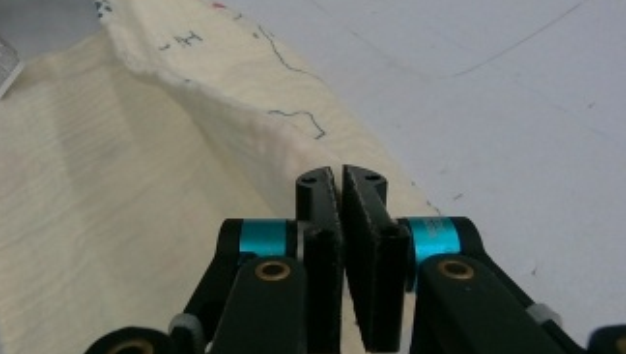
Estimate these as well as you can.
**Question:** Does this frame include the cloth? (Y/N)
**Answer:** Y.

